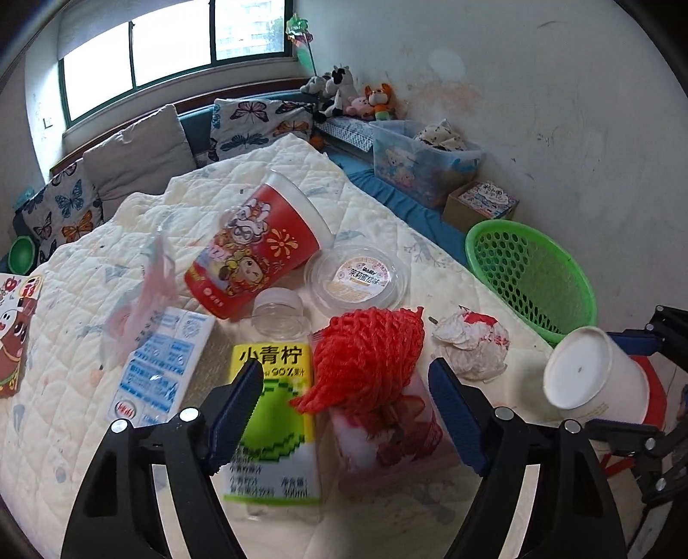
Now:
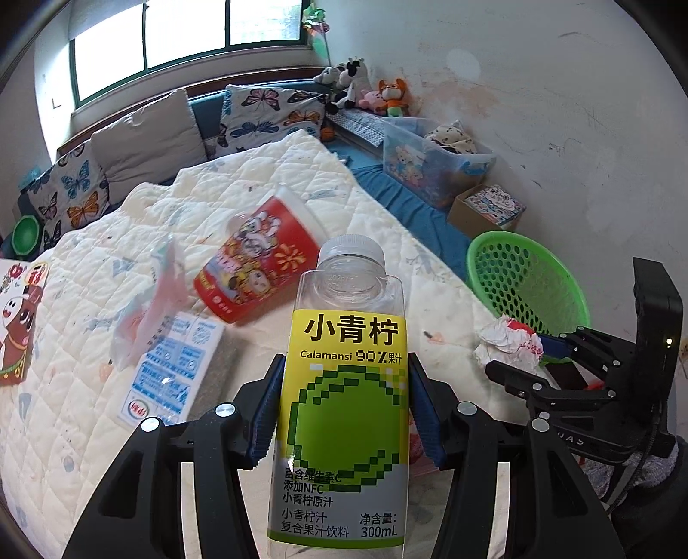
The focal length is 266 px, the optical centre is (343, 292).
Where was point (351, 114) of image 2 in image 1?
[339, 122]
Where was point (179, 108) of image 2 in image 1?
[168, 123]
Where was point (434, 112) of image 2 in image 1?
[421, 114]
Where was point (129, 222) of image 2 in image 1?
[121, 230]
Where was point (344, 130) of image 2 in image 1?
[333, 138]
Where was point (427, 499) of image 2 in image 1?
[447, 497]
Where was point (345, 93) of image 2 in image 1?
[332, 102]
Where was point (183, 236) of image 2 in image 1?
[175, 240]
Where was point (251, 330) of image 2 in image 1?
[245, 326]
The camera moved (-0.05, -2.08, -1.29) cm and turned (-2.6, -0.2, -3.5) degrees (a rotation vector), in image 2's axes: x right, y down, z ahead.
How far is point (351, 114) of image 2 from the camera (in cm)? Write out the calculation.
In image 1: (339, 122)
Lens distortion: too large to triangulate
Depth by eye: about 121.7 cm
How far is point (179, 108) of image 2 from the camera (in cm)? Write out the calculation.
In image 1: (168, 123)
Lens distortion: too large to triangulate
Depth by eye: about 90.1 cm
